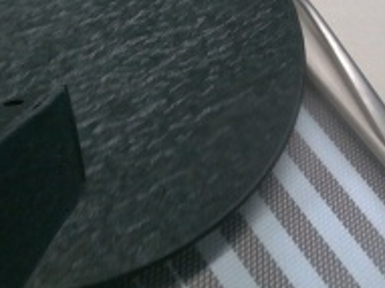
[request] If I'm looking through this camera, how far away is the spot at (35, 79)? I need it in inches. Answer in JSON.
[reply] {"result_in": 7.6}
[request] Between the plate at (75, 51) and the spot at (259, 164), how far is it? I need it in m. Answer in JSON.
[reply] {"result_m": 0.095}
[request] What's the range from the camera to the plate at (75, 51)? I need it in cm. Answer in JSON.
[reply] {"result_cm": 19.9}
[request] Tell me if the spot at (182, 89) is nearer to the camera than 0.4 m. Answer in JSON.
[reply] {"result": true}
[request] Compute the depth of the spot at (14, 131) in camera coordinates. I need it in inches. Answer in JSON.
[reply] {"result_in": 2.8}
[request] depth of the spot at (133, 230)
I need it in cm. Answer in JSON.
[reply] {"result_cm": 15.6}
